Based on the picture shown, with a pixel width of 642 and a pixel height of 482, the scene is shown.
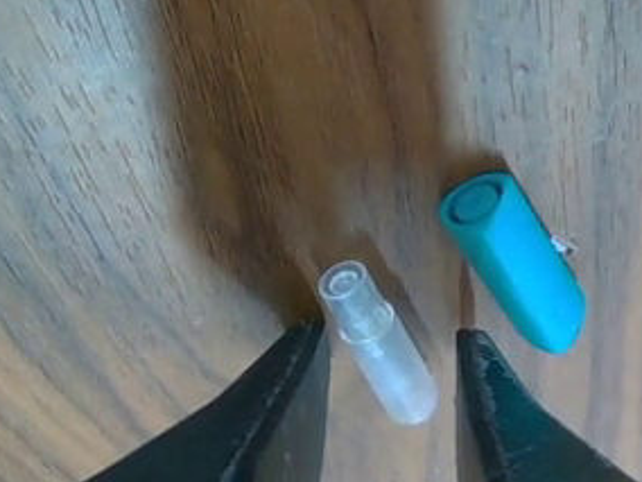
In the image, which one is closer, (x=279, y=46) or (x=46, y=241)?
(x=279, y=46)

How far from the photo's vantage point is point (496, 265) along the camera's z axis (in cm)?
12.8

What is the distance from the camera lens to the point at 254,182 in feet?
0.426

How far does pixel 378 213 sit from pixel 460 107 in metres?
0.022

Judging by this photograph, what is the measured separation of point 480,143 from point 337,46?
0.085ft

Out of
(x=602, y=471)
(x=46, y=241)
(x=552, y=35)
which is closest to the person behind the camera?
(x=602, y=471)

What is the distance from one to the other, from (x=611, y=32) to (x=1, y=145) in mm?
84

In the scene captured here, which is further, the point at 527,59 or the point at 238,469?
the point at 527,59

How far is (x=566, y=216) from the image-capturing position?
135mm

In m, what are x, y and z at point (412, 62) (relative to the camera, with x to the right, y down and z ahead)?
(0.012, -0.024, 0.117)

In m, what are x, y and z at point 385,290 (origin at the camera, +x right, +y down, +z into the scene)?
(0.011, 0.008, 0.144)

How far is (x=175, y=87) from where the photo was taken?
0.392ft

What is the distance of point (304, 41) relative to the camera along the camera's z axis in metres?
0.115

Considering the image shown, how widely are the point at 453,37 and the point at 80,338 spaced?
7.8 cm

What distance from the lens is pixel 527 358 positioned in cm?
15.6

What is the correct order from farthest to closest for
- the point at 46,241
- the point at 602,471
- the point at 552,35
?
the point at 46,241 → the point at 552,35 → the point at 602,471

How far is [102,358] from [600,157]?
87 mm

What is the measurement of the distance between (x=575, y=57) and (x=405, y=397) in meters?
0.065

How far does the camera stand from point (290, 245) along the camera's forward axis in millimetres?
138

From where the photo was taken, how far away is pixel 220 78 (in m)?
0.119

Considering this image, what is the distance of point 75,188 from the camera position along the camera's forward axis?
0.427ft

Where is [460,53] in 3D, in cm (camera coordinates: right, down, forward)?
(1.9, -2.5, 11.6)

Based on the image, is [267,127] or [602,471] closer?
[602,471]
